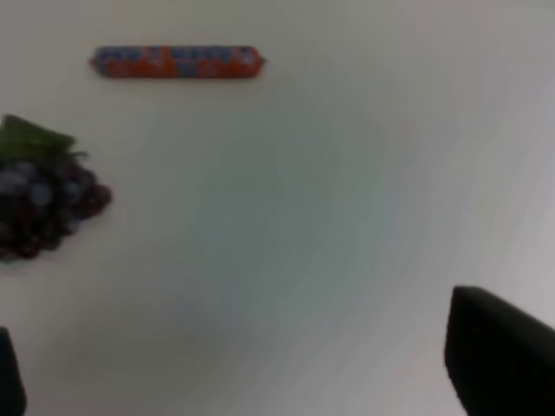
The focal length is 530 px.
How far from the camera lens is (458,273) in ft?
1.321

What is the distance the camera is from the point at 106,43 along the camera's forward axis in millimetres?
546

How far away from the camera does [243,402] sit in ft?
1.188

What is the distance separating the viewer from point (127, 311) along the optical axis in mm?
400

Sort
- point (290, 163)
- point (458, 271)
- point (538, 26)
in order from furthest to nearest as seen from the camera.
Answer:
point (538, 26), point (290, 163), point (458, 271)

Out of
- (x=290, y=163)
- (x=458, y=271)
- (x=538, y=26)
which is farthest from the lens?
(x=538, y=26)

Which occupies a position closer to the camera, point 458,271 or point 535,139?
point 458,271

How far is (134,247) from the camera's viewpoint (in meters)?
0.428

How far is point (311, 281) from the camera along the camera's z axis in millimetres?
405

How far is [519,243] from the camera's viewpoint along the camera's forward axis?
1.355 ft

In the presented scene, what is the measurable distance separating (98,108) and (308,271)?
0.850ft

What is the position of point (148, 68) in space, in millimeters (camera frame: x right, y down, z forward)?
(-126, -143, 506)

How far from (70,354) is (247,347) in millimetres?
127

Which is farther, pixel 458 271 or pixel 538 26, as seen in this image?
pixel 538 26

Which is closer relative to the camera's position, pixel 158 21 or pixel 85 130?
pixel 85 130

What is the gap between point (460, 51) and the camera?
520 millimetres

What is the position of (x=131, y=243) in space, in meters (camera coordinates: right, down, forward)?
(-0.122, 0.019, 0.430)

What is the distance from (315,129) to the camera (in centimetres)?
48.0

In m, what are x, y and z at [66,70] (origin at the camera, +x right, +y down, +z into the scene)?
(-0.213, -0.146, 0.528)

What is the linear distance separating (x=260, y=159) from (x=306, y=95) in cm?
8.4

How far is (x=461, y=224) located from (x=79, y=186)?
0.303m

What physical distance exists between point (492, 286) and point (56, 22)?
1.632 ft
